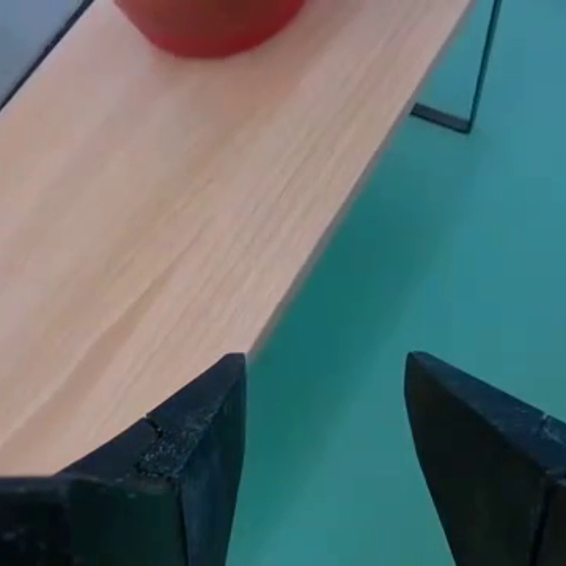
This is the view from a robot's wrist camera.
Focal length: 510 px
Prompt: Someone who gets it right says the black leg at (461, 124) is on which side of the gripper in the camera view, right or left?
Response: right

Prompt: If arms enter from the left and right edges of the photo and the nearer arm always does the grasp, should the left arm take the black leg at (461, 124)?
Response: no

